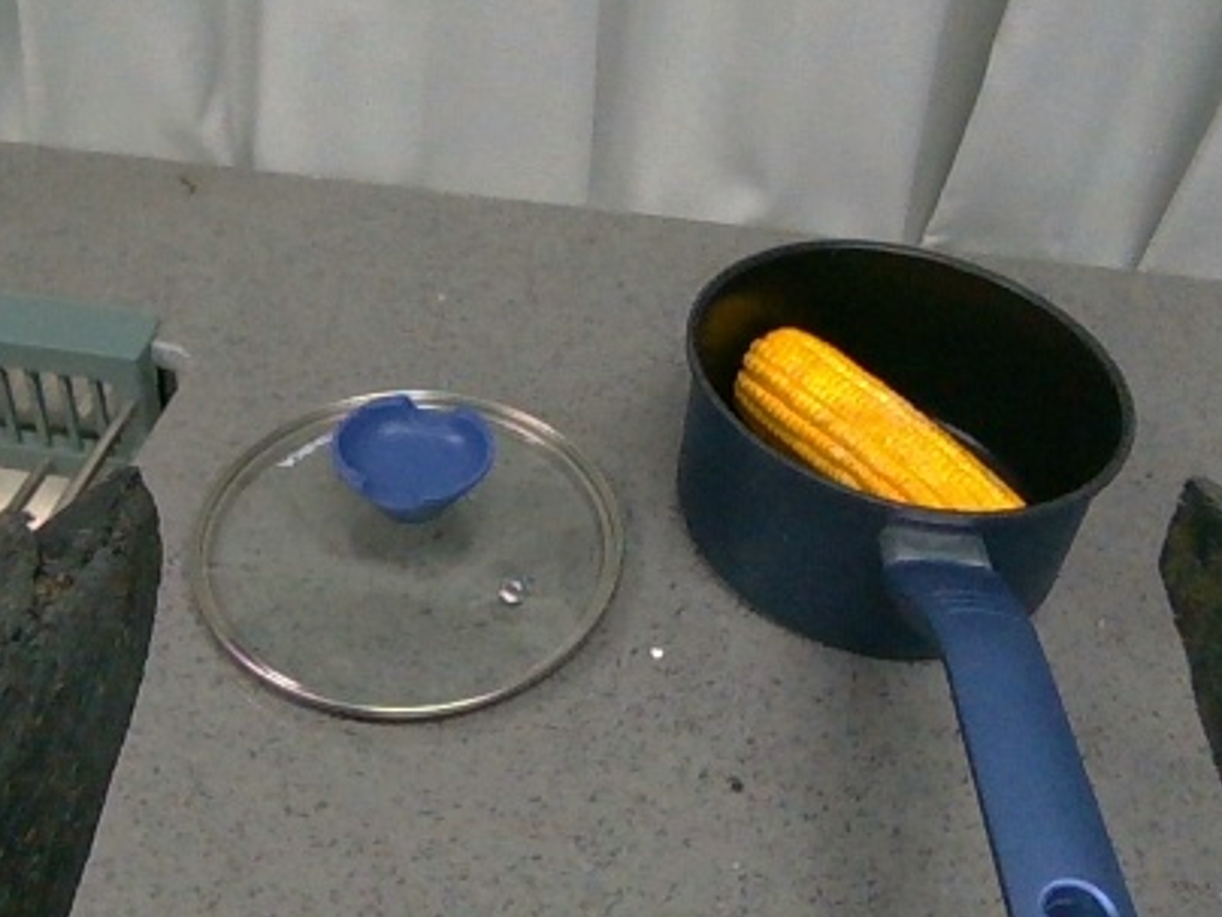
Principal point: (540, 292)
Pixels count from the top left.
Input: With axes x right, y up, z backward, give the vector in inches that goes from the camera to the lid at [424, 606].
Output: (-1.7, -4.6, -18.0)
